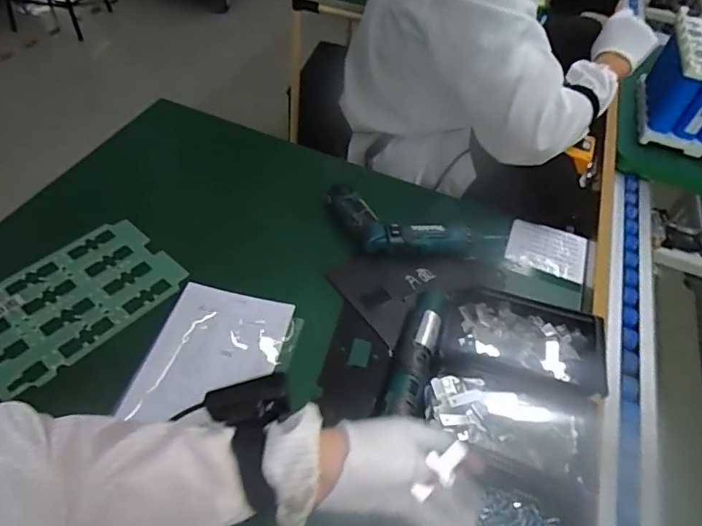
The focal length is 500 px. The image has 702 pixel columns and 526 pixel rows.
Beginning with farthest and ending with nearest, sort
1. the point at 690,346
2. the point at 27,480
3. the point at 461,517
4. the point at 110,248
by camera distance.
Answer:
the point at 690,346
the point at 110,248
the point at 461,517
the point at 27,480

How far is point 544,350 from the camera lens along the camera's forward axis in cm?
60.9

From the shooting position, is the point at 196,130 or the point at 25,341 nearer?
the point at 25,341

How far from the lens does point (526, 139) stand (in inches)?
28.57

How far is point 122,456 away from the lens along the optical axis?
1.217 feet

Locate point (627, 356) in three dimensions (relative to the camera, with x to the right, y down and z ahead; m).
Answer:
(0.348, 0.118, 0.646)

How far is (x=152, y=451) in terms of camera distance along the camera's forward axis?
37.6 cm

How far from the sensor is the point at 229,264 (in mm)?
1328

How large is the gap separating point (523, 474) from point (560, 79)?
1.764 feet

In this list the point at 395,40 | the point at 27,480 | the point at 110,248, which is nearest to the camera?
the point at 27,480

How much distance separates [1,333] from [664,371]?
1.28 metres

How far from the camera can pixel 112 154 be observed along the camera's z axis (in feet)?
3.66

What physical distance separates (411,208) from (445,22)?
0.31m

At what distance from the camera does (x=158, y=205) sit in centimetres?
122.6

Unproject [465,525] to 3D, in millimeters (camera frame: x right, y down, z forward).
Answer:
(89, 204, 396)

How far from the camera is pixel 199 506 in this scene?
37.4cm

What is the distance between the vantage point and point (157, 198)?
1209mm

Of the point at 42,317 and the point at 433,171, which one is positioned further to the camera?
the point at 433,171

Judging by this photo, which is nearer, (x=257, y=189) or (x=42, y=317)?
(x=42, y=317)

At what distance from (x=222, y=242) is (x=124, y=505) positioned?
980 mm

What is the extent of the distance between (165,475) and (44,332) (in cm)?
33.4

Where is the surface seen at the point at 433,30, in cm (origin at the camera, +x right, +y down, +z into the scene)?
(12.8, -36.6, 77.7)

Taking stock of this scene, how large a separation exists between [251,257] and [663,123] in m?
0.95
